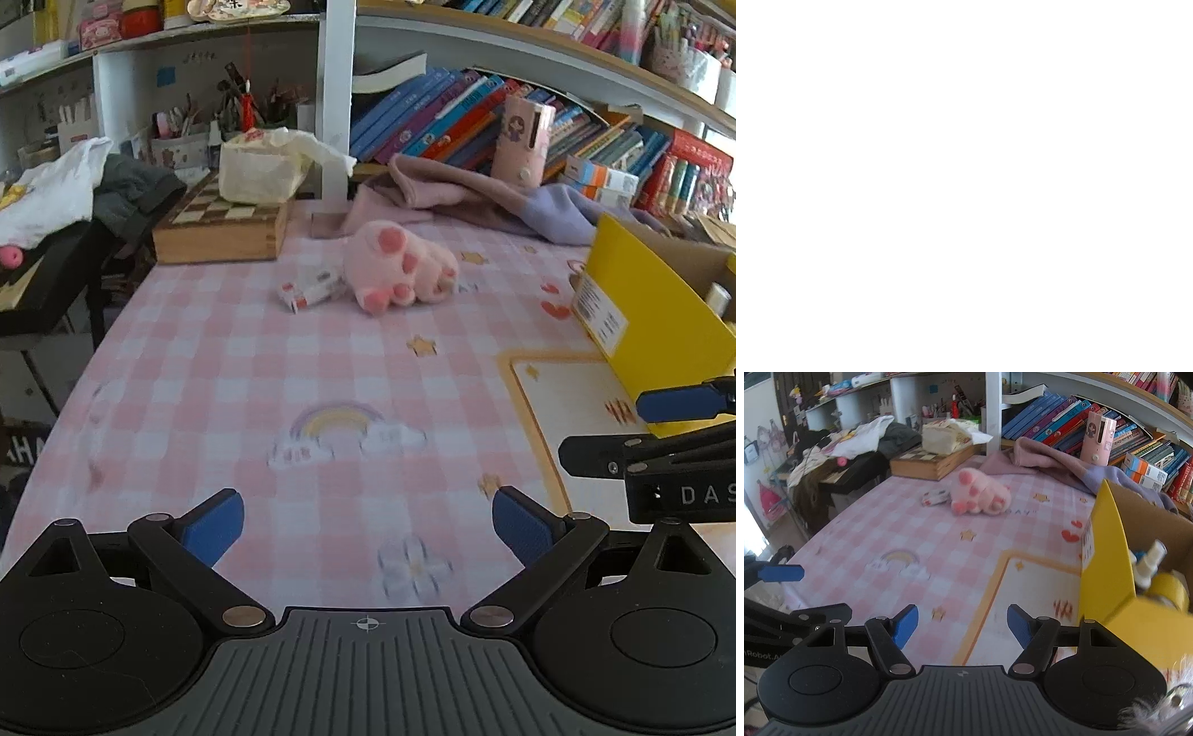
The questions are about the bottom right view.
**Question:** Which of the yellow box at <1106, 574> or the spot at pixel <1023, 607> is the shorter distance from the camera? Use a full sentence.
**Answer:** Measured from the camera, the closer of the yellow box at <1106, 574> and the spot at pixel <1023, 607> is the yellow box at <1106, 574>.

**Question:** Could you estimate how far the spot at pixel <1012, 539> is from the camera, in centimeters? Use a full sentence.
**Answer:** The distance between the lens and the spot at pixel <1012, 539> is 32 cm.

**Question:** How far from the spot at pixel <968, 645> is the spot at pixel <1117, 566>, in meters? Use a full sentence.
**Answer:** From the spot at pixel <1117, 566> to the spot at pixel <968, 645> it is 0.17 m.

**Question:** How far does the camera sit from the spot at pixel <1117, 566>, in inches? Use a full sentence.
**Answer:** In camera coordinates, the spot at pixel <1117, 566> has a depth of 6 in.

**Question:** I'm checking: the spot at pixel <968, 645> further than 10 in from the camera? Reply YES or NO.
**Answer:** NO

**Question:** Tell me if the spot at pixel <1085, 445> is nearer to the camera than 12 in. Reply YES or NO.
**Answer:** NO

